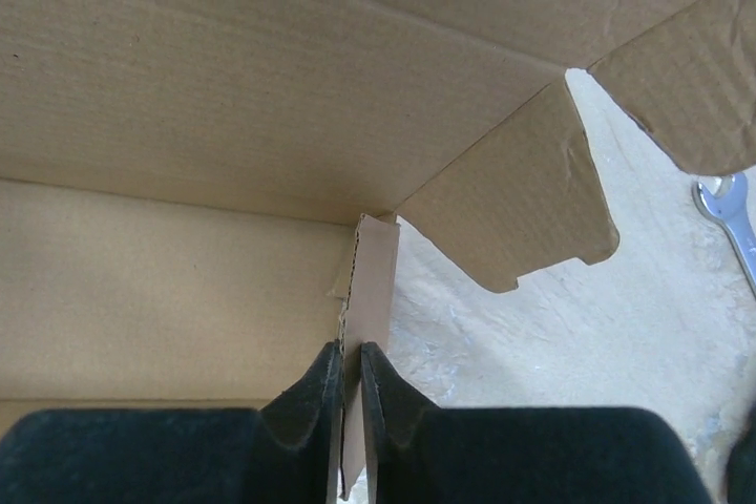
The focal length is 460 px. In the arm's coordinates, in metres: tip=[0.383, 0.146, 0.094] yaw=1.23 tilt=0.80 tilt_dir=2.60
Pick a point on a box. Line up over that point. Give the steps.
Box: at (159, 144)
Spot straight below the gripper: (320, 339)
Offset right in the image ≈ -0.059 m
Offset up in the image ≈ 0.070 m
Image right, in the arm's axes = (cos(yaw), sin(yaw)) = (cos(1.23), sin(1.23)) = (0.334, 0.942)
Image up, in the arm's axes = (-sin(yaw), cos(yaw)) = (-0.942, 0.334)
Move = offset right × image right + offset up × image up = -0.059 × (0.334, 0.942) + 0.070 × (-0.942, 0.334) = (-0.086, -0.032) m
New position = tip + move = (0.383, 0.146) + (-0.086, -0.032) = (0.297, 0.114) m
Length of the move = √((-0.086)² + (-0.032)²) = 0.092 m
Lined up to begin with (within 0.02 m)? 0.092 ≥ 0.02, so no
